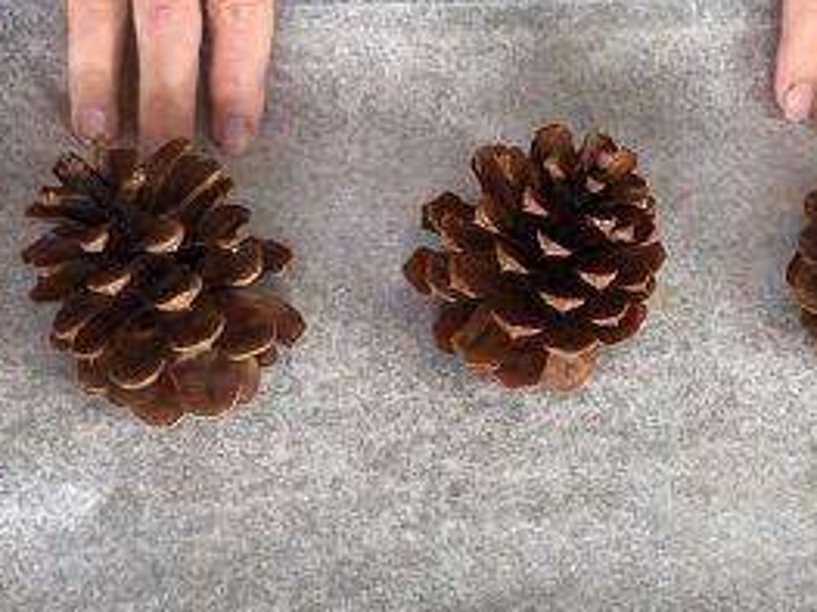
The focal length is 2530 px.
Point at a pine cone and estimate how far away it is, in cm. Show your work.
Pixel: (159, 284)
Edges: (69, 153), (237, 405)
Apparent size = sqrt((237 - 69)^2 + (405 - 153)^2) = 303 px
True size: about 8.8 cm
Depth = focal length * true size / apparent size = 2530 * 8.8 / 303 = 73.5 cm
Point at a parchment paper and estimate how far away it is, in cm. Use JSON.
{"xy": [573, 520], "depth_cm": 75.7}
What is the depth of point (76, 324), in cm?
73.7
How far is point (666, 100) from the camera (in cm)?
82.1
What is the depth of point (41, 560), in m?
0.74
